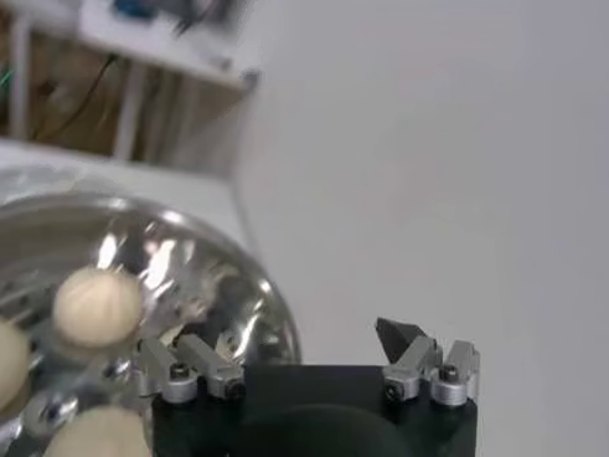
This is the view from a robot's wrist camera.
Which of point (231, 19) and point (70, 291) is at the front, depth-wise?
Point (70, 291).

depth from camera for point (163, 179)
821 millimetres.

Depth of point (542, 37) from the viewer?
349 millimetres.

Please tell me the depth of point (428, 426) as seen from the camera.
139 millimetres.

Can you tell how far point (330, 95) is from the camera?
626 millimetres.

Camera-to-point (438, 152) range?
431 millimetres.

